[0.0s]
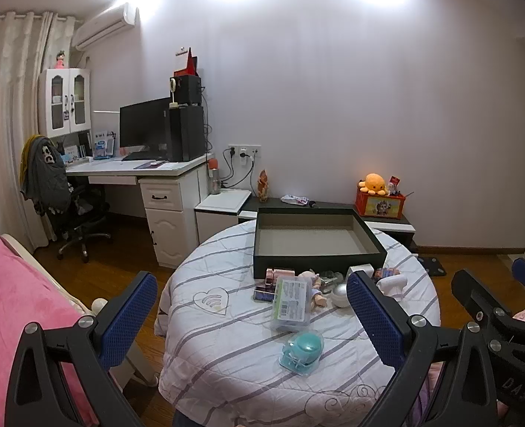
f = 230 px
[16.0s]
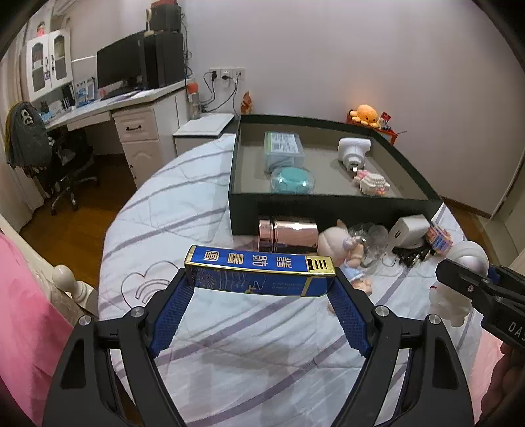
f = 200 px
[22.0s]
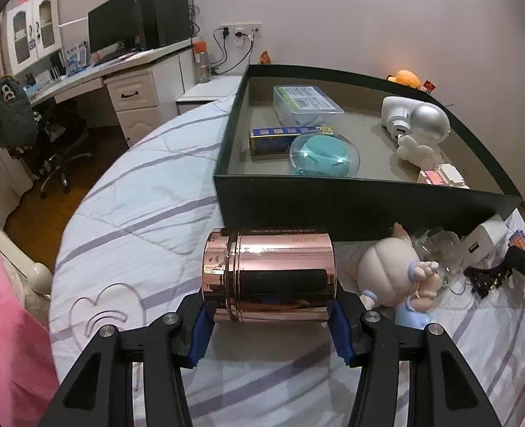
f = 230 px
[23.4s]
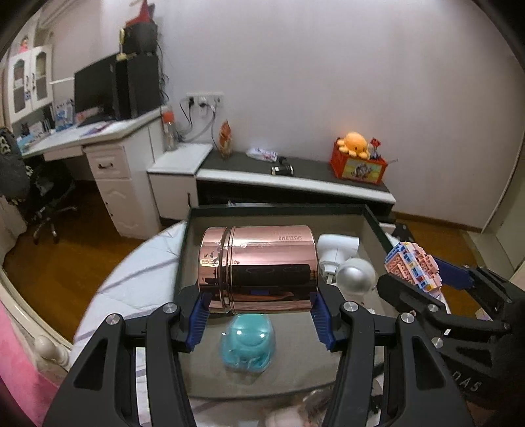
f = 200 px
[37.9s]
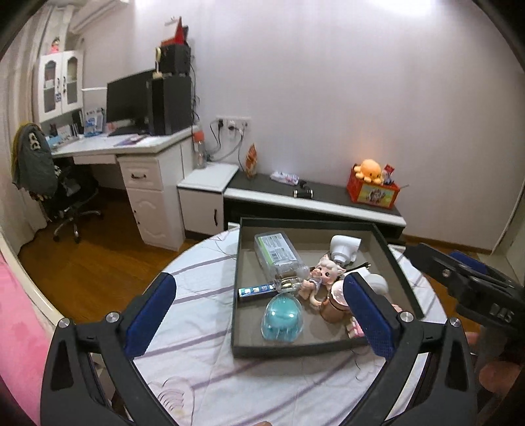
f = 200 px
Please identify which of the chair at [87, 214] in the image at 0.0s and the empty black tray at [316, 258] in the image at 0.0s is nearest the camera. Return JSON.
{"value": "empty black tray"}

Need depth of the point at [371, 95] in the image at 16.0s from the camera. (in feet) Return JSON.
{"value_ft": 3.4}

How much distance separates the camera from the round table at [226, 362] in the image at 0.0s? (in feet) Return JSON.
{"value_ft": 0.9}

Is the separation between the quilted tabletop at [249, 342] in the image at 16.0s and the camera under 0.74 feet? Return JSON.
{"value": true}

